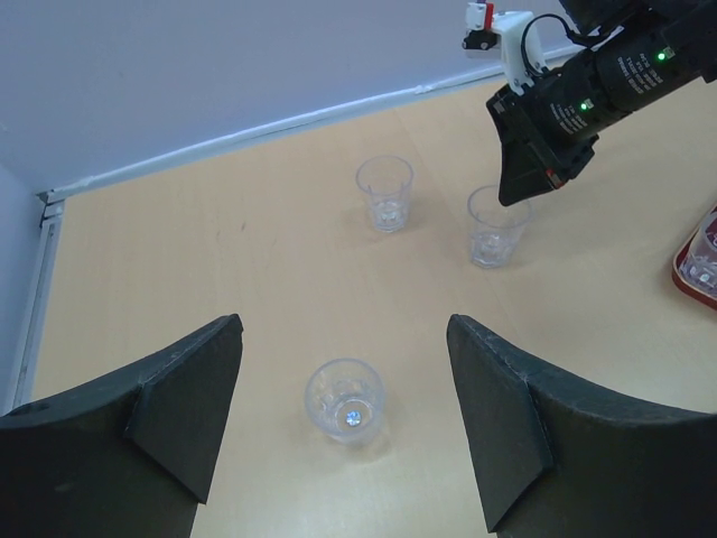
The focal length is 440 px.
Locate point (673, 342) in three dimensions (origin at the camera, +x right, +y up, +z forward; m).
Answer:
(0.297, -0.064, 0.413)

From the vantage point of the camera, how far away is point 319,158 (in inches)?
24.37

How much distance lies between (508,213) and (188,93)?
18.24 inches

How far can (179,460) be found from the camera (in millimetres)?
100

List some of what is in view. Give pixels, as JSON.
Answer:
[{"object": "held glass", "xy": [495, 225]}]

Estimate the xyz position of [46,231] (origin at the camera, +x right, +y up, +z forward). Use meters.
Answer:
(-0.452, 0.063, 0.621)

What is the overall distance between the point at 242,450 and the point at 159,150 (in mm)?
482

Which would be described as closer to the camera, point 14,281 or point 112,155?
point 14,281

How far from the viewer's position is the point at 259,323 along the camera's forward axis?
47.8cm

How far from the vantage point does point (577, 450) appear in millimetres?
63

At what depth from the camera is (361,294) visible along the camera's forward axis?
0.48 metres

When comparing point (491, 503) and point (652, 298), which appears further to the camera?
point (652, 298)

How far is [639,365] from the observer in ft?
1.33

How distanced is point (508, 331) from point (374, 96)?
0.44m

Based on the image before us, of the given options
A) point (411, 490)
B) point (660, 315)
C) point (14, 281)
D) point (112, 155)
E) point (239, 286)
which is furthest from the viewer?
point (112, 155)

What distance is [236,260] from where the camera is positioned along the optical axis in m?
0.53

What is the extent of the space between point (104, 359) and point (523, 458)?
504 mm

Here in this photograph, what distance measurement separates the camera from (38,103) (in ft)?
1.87
